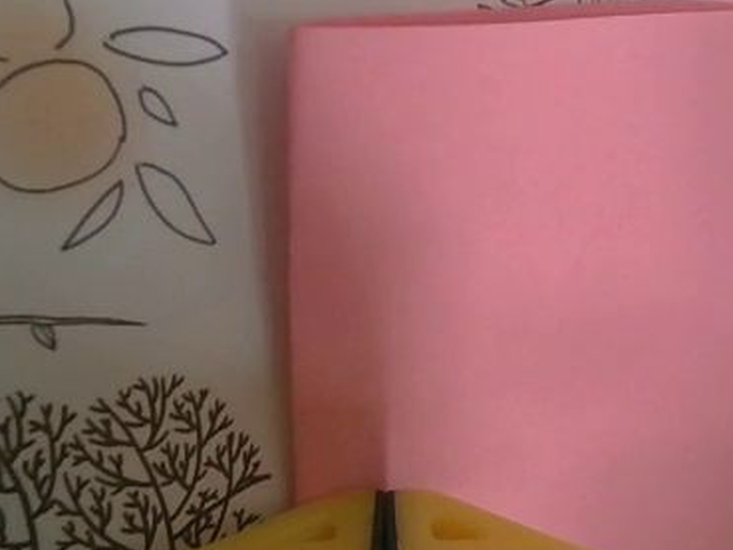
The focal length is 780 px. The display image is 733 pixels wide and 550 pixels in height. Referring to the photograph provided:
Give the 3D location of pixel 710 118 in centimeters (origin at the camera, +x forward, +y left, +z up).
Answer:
(11.6, -5.2, 2.4)

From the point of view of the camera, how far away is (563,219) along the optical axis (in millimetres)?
102

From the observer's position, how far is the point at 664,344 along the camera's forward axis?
0.396 ft

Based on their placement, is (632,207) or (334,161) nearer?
(334,161)

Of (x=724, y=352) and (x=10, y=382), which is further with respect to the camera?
(x=724, y=352)

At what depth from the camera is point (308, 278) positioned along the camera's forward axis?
0.08 m

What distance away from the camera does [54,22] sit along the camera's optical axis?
0.06 meters

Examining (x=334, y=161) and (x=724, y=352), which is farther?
(x=724, y=352)

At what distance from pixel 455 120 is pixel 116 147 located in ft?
0.12

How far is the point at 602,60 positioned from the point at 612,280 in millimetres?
31

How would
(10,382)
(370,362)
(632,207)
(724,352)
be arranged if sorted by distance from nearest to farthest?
(10,382), (370,362), (632,207), (724,352)

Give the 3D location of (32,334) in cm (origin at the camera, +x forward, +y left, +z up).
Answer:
(6.9, 3.0, -0.5)

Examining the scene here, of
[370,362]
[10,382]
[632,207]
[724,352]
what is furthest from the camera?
[724,352]

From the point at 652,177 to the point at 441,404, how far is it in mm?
46

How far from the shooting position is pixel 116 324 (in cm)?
7.3

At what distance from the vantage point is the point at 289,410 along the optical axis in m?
0.09

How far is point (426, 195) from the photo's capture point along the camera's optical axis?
8.8 centimetres

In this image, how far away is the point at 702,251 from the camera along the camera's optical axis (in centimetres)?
12.2

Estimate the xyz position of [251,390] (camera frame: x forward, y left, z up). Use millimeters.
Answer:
(83, 12, -12)

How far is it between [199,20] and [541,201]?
4.9 centimetres

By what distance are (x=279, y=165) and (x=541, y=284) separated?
4.1 cm

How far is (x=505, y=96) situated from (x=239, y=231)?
0.04 m

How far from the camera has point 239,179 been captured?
0.253ft
